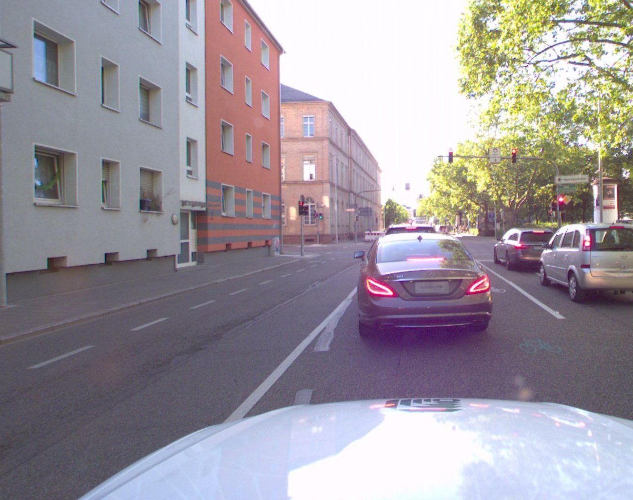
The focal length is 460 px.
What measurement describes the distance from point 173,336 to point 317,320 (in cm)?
216

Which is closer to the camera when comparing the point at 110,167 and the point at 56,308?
the point at 56,308

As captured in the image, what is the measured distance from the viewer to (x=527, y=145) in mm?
42140

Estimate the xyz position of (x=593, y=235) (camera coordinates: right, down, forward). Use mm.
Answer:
(5497, -274, 8264)

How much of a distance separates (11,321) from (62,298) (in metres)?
2.49

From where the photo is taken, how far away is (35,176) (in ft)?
38.4

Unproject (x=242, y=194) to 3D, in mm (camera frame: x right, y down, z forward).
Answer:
(-3259, -2645, 23003)

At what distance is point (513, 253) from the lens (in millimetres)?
14646

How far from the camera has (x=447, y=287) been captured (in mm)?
5625

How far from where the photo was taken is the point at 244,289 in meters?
13.0

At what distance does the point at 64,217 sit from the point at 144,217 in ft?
10.3

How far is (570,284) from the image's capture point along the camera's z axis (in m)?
8.70

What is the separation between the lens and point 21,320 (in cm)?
949

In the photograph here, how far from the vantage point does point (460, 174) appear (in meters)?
62.6

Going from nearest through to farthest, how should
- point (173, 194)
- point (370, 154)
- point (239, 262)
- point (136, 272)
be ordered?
point (136, 272), point (173, 194), point (239, 262), point (370, 154)

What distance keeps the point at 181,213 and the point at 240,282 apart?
4.73 metres

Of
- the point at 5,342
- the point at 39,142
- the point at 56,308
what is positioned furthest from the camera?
the point at 39,142

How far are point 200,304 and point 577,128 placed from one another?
42533 mm

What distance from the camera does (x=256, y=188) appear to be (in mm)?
24817

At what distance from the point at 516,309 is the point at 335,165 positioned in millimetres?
38562

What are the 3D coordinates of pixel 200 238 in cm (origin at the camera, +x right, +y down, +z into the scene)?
(-435, -49, 1977)

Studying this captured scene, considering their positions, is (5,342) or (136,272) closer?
(5,342)
